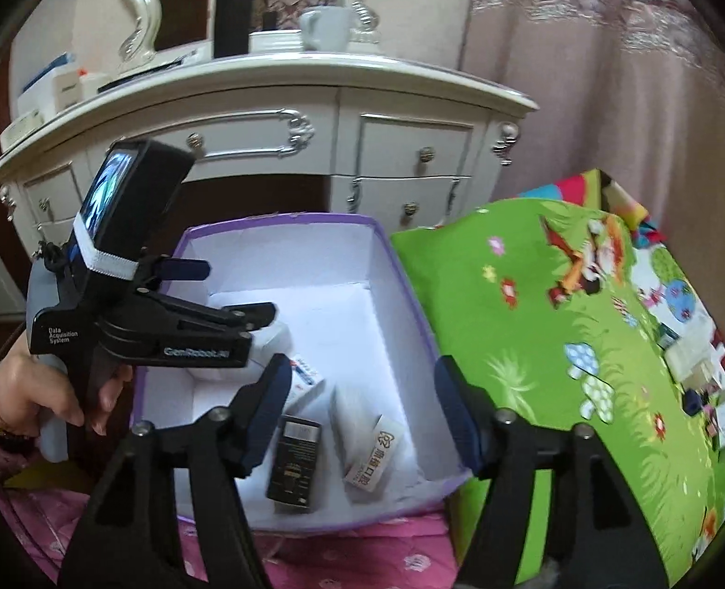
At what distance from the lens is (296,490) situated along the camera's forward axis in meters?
0.19

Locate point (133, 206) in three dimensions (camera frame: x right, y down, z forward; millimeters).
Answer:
(-93, -35, 84)

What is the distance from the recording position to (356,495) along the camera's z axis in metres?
0.23

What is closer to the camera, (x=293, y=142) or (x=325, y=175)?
(x=293, y=142)

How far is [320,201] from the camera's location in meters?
0.52

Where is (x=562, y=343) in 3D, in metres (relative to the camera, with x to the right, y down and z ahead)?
(0.207, 0.053, 0.242)

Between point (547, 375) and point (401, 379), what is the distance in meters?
0.15

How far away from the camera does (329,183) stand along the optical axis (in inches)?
17.78

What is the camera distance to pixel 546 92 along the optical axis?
0.43 m

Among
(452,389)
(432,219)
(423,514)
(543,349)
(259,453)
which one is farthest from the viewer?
(432,219)

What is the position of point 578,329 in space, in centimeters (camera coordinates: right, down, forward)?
(24.9, 4.3, 25.9)

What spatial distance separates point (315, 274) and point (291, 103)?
10.18 inches

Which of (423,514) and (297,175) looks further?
(297,175)

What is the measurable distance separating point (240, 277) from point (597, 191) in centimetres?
55.0

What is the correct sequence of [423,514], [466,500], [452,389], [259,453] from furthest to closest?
[423,514] > [466,500] > [452,389] > [259,453]

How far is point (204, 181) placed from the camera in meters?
0.42

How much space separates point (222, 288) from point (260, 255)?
0.08m

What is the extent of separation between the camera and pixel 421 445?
249mm

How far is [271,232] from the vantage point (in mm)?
336

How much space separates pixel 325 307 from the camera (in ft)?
1.25

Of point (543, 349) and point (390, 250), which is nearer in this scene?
point (543, 349)

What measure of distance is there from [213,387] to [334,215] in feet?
0.83

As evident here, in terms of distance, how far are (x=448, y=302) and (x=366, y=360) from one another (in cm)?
13.7
